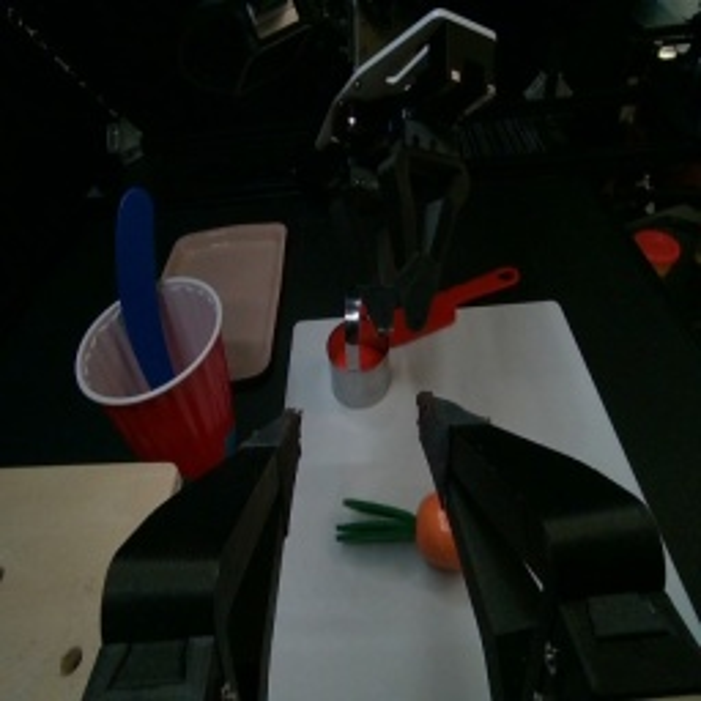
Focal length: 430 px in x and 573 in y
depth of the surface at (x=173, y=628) approx. 0.069 metres
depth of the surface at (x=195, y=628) approx. 0.069 metres
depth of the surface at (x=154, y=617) approx. 0.069 metres
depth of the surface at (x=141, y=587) approx. 0.070 metres
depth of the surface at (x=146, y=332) approx. 0.286 metres
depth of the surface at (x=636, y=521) approx. 0.074 metres
